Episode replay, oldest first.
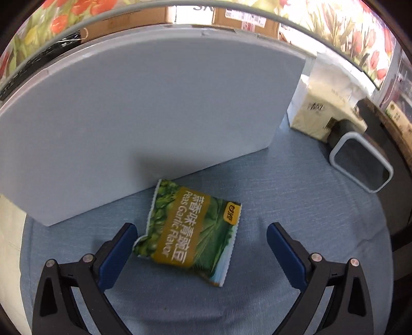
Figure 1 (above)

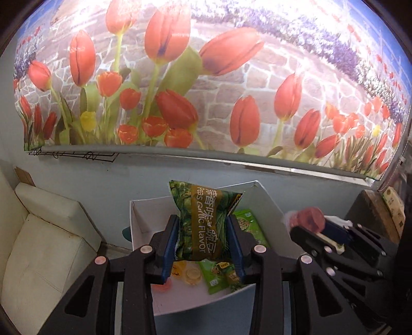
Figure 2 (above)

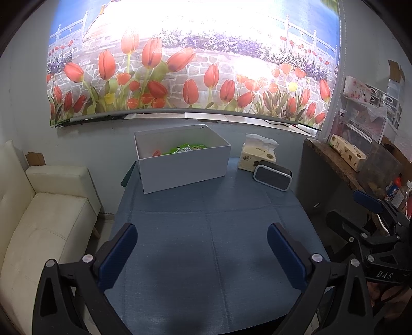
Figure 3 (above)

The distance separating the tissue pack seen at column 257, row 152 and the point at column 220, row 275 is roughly 438 millimetres.
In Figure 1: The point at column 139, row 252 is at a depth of 92 millimetres.
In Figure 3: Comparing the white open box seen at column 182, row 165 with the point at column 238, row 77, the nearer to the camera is the white open box seen at column 182, row 165.
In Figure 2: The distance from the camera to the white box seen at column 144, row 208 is 297 millimetres.
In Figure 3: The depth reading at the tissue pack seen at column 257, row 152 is 561 millimetres.
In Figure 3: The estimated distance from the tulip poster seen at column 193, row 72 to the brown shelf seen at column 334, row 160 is 737 millimetres.
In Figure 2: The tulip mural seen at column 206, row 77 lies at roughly 232 millimetres from the camera.
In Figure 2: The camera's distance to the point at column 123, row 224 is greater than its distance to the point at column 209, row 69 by 371 millimetres.
